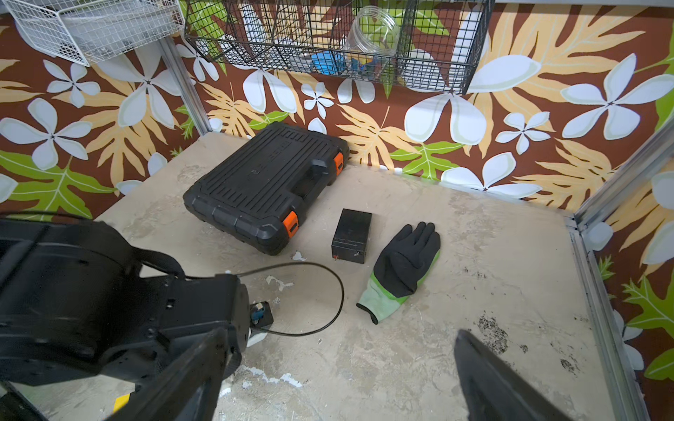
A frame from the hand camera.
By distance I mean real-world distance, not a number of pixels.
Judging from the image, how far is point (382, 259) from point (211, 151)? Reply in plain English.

Looks like 66.0 centimetres.

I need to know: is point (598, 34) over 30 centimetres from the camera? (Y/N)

Y

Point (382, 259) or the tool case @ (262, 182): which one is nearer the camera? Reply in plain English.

Point (382, 259), by the look of it.

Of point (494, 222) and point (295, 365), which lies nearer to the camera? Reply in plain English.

Point (295, 365) is closest.

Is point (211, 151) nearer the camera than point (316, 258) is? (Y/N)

N

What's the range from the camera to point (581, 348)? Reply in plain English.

Looks like 39.0 centimetres.

